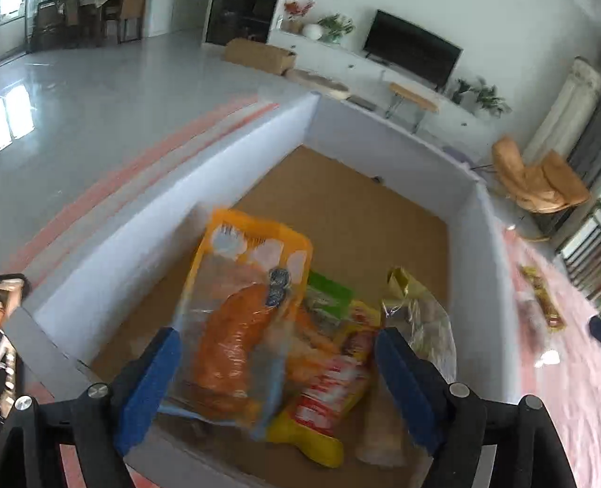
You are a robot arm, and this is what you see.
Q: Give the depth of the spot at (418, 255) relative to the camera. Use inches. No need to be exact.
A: Roughly 14 in
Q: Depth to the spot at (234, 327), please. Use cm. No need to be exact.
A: Roughly 16 cm
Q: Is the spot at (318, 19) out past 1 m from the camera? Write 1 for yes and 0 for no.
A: 1
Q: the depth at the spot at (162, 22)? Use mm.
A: Roughly 2627 mm
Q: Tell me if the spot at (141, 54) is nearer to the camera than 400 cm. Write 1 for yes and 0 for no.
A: 1
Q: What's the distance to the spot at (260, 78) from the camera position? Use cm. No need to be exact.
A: Roughly 214 cm
